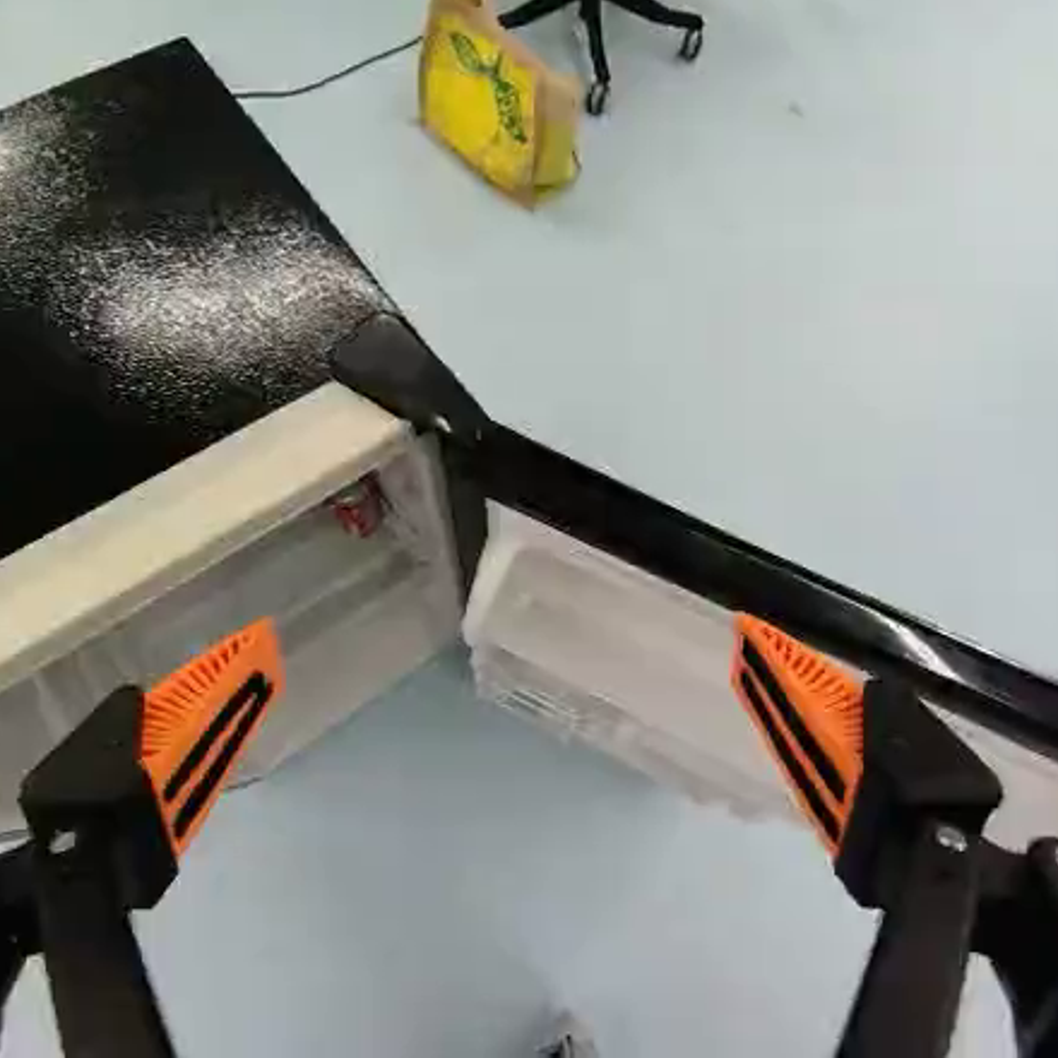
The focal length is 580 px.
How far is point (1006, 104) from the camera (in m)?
1.679
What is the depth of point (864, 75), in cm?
169.4
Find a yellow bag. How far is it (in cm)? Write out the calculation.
Position in the image: (508, 114)
Edge pixels: (431, 8), (561, 187)
Size in pixels = √((561 - 431)² + (187 - 8)²) = 221 px
Physical size ≈ 50.1 cm
Distance from the camera = focal length · physical size / size in pixels = 580 · 50.1 / 221 = 131.5 cm
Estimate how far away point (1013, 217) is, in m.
1.508
